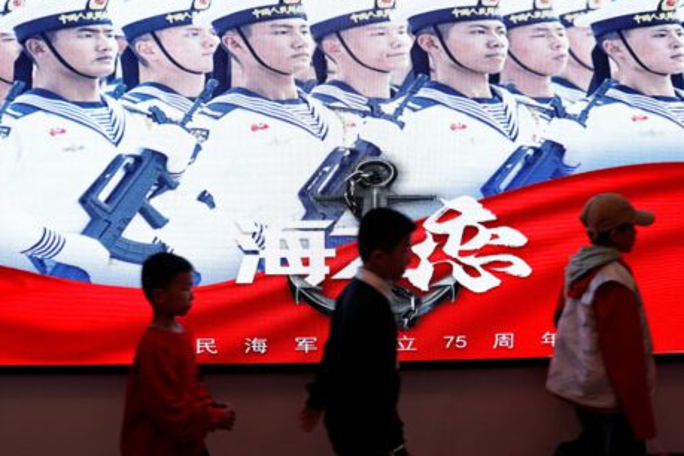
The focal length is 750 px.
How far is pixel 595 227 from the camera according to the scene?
277 centimetres

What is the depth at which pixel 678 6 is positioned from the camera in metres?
3.24

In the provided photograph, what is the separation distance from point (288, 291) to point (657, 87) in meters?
1.87

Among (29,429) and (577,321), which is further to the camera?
(29,429)

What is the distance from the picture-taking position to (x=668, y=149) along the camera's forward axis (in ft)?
10.8

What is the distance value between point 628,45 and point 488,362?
60.6 inches

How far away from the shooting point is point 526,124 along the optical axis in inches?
128

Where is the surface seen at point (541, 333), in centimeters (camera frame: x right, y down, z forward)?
(89, 46, 331)

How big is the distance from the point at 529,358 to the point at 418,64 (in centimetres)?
139

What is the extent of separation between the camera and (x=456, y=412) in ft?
11.1

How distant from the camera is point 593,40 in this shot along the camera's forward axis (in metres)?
3.24

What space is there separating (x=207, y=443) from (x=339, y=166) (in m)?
1.35

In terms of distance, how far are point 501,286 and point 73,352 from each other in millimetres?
1903

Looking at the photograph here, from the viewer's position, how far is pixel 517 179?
3269mm

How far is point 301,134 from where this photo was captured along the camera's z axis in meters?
3.24

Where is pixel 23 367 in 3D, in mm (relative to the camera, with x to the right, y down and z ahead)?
(-1390, 605, 3342)

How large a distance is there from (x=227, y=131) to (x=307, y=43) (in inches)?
20.4

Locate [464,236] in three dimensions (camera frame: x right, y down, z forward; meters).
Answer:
(0.54, 0.03, 3.28)

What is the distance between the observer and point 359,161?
3240 mm
